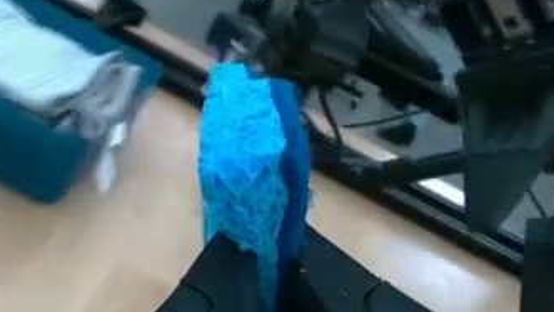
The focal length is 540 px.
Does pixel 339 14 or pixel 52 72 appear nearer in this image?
pixel 52 72

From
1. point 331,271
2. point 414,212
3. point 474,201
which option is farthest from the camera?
point 414,212

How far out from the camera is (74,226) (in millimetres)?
369

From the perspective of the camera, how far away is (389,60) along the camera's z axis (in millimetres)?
1007

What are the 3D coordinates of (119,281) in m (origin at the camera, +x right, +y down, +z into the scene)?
(-0.105, 0.083, 0.351)

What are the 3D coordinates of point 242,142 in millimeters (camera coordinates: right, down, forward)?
(-6, -2, 93)

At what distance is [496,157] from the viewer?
220 millimetres

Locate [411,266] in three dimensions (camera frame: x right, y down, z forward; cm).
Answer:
(13.1, 10.9, 56.4)

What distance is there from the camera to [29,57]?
0.370m

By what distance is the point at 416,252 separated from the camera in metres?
0.591

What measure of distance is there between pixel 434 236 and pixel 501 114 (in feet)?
1.448

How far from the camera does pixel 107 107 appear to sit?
0.375 metres

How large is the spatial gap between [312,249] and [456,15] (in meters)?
0.181

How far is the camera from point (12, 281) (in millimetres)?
308

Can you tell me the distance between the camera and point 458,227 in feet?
2.160

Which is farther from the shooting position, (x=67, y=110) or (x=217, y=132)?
(x=67, y=110)

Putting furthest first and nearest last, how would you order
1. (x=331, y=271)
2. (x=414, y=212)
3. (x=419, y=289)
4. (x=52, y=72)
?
1. (x=414, y=212)
2. (x=419, y=289)
3. (x=52, y=72)
4. (x=331, y=271)

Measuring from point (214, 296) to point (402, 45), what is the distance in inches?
38.64

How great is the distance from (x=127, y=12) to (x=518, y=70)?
0.519 metres

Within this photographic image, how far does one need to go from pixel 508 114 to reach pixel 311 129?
0.442 m

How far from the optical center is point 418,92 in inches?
39.94

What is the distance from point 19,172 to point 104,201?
7.3 centimetres

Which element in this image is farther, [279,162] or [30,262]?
[30,262]
